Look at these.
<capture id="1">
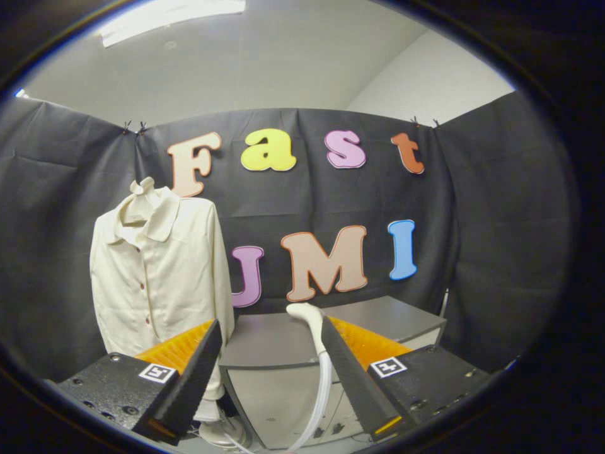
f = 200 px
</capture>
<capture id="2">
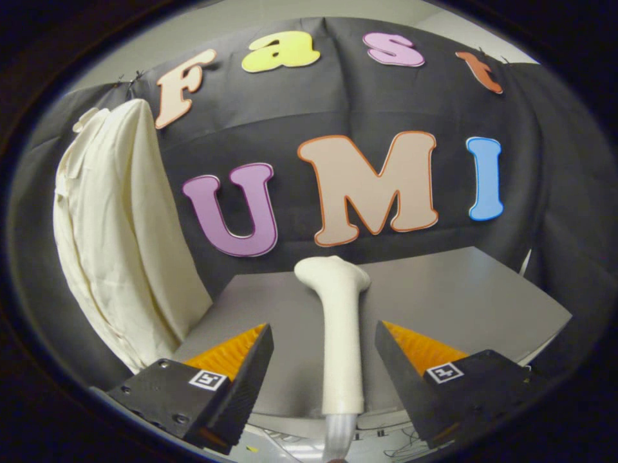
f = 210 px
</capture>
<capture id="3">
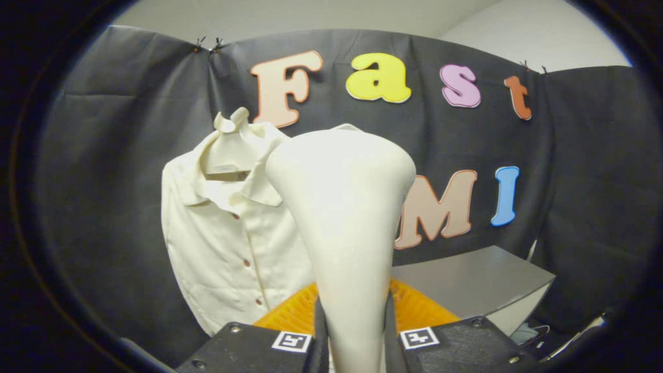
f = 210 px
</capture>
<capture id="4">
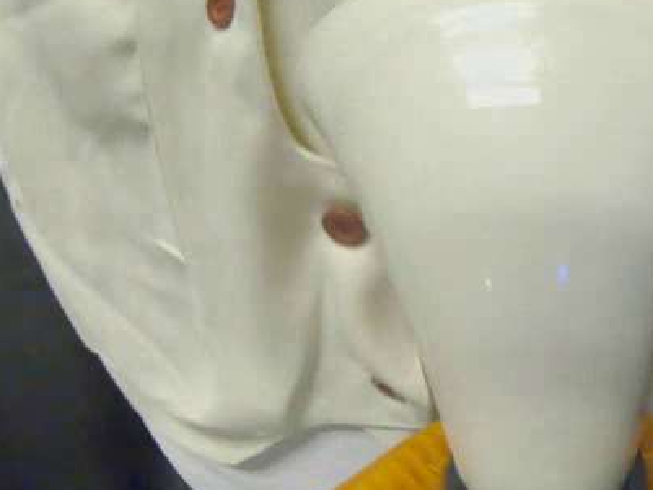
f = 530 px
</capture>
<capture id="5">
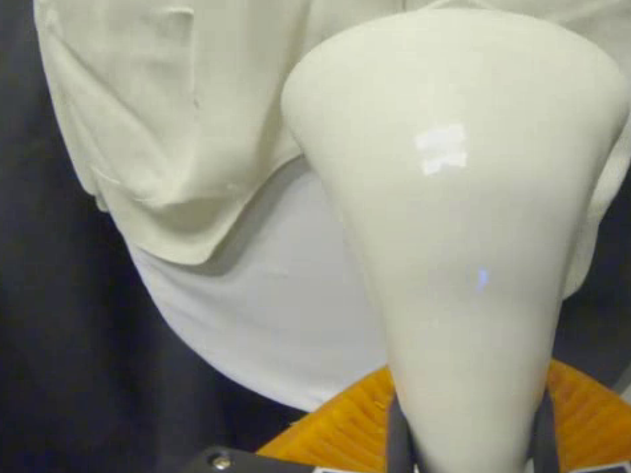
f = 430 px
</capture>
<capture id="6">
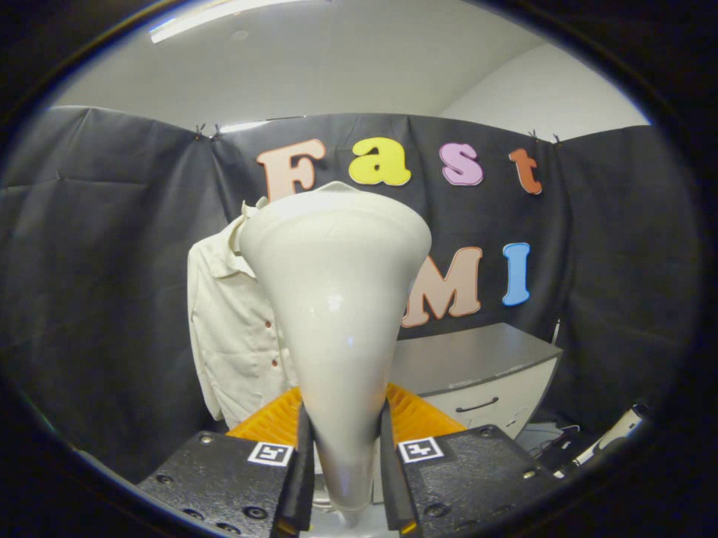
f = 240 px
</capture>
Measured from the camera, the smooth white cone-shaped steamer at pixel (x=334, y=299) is nine centimetres away.
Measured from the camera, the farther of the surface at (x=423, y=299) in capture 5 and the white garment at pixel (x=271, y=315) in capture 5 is the white garment at pixel (x=271, y=315) in capture 5.
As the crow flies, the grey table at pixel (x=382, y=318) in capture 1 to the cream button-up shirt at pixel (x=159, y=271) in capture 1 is sixty centimetres.
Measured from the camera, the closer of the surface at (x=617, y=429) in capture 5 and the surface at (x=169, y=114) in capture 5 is the surface at (x=617, y=429) in capture 5.
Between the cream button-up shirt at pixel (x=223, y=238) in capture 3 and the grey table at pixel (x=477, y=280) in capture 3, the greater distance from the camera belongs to the grey table.
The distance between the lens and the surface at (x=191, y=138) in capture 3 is sixty centimetres.
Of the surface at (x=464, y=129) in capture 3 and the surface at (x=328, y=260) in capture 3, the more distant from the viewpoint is the surface at (x=464, y=129) in capture 3.
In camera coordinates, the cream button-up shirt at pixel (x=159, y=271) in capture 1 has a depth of thirty-five centimetres.
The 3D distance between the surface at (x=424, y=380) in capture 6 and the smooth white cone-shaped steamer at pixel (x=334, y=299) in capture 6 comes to forty-six centimetres.
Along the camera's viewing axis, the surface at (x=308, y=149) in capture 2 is forty-six centimetres out.
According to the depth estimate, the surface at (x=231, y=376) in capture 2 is seven centimetres from the camera.
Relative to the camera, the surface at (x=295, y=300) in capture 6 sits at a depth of ten centimetres.
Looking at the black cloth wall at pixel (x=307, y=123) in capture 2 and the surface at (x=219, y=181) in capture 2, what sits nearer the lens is the black cloth wall at pixel (x=307, y=123) in capture 2.
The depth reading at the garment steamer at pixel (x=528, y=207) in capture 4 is nine centimetres.
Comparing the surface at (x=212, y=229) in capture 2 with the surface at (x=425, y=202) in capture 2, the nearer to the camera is the surface at (x=425, y=202) in capture 2.
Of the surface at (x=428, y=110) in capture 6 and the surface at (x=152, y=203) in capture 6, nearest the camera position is the surface at (x=152, y=203) in capture 6.
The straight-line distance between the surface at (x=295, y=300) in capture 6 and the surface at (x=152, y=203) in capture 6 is eighty centimetres.
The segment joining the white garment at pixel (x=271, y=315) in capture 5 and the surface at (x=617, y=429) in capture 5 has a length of twenty-five centimetres.
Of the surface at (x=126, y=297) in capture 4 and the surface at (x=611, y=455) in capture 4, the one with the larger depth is the surface at (x=126, y=297) in capture 4.
